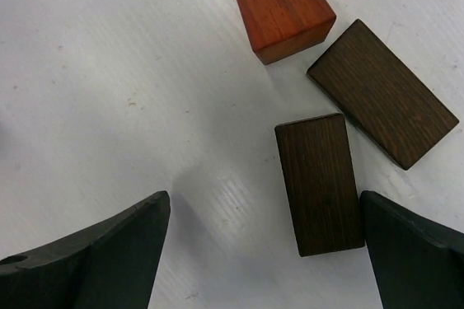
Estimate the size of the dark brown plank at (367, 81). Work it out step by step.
Actual size ≈ 5.8 cm
Edges: (331, 45), (431, 147)
Size in pixels = sqrt((431 - 331)^2 + (147 - 45)^2) = 143 px
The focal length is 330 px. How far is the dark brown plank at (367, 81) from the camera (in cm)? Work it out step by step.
Distance = focal length * actual size / size in pixels = 330 * 5.8 / 143 = 13.4 cm
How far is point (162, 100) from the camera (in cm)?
15.1
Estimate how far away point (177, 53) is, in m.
0.148
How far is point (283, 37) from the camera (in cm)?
10.6
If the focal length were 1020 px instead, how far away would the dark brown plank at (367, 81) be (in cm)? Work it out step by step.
Distance = focal length * actual size / size in pixels = 1020 * 5.8 / 143 = 41.4 cm
